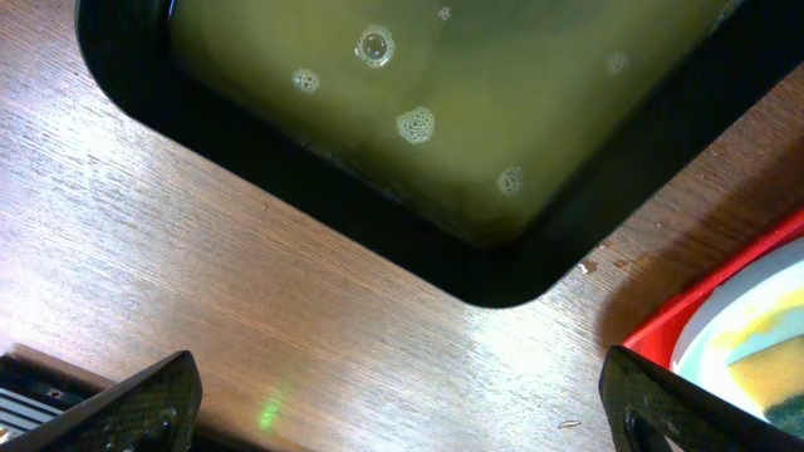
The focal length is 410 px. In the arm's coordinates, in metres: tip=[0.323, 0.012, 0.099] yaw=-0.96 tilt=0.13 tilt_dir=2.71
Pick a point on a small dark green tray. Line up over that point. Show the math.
Small dark green tray: at (377, 220)
Going straight down, the gripper lands at: (428, 186)
Gap right in the picture: about -0.020 m
Gap up in the picture: about -0.008 m
Picture right, in the arm's axes = (cos(yaw), sin(yaw)) = (cos(-0.96), sin(-0.96)) = (0.574, -0.819)
Picture up, in the arm's axes = (-sin(yaw), cos(yaw)) = (0.819, 0.574)
Move = gap right * picture right + gap up * picture up = -0.020 * (0.574, -0.819) + (-0.008) * (0.819, 0.574) = (-0.018, 0.012) m
New position = tip + move = (0.323, 0.012) + (-0.018, 0.012) = (0.305, 0.024) m
Length of the move = sqrt((-0.018)^2 + 0.012^2) = 0.022 m
Already lined up (within 0.02 m)? 0.022 >= 0.02, so no
